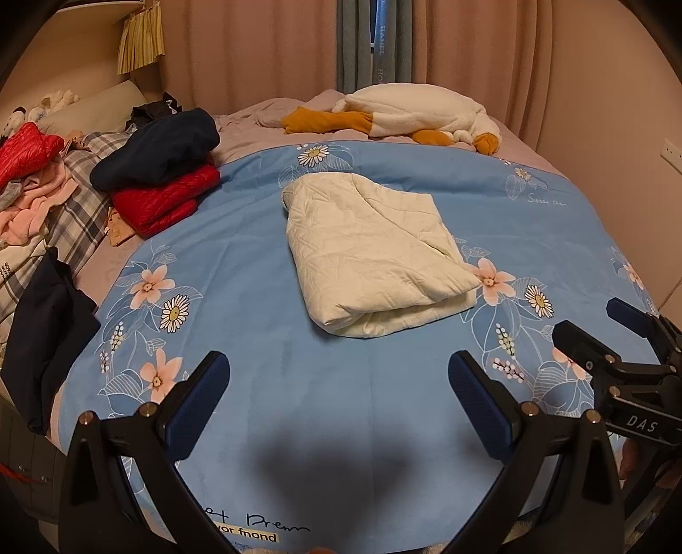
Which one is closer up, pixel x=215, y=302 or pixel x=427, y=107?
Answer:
pixel x=215, y=302
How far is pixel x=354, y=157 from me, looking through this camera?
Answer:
about 554 mm
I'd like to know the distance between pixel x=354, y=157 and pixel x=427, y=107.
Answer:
about 309 mm
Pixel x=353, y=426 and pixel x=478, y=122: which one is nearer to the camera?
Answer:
pixel x=353, y=426
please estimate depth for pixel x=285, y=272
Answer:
about 417 mm
